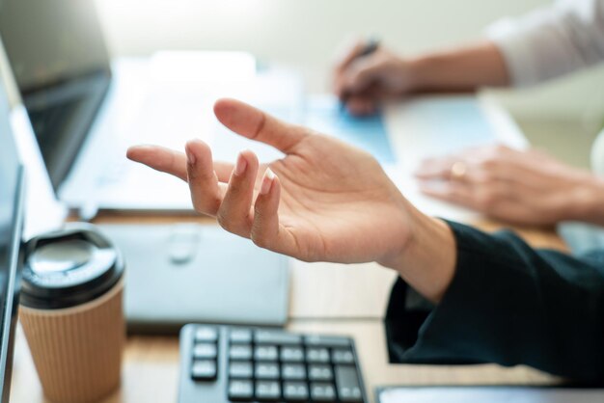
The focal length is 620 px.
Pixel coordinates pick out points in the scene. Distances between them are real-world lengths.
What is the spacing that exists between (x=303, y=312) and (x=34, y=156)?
0.46m

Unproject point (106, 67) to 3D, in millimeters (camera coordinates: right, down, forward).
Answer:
(-294, -203, 929)

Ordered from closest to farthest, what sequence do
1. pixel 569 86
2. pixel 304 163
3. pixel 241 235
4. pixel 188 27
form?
pixel 241 235, pixel 304 163, pixel 188 27, pixel 569 86

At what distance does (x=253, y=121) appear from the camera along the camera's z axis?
17.7 inches

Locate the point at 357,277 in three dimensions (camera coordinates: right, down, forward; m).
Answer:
(0.06, 0.08, 0.65)

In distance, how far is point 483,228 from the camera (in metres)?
0.74

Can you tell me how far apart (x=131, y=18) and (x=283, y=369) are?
1177 mm

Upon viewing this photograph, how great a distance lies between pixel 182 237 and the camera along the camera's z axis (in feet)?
2.15

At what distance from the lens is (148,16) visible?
145cm

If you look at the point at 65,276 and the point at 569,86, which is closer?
the point at 65,276

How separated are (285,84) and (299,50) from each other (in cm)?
58

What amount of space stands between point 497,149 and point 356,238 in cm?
43

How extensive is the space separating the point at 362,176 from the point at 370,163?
2 cm

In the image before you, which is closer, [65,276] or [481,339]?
[65,276]

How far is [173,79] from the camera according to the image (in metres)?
0.97

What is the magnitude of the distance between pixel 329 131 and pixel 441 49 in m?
0.28

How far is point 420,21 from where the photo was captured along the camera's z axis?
1535mm

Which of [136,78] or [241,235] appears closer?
[241,235]

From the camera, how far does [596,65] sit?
101cm

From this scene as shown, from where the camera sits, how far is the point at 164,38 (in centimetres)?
148

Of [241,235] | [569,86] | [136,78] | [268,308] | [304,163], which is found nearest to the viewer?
[241,235]

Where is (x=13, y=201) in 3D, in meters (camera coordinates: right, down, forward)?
(-0.21, 0.00, 0.45)

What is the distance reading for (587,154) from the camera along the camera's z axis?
1732mm
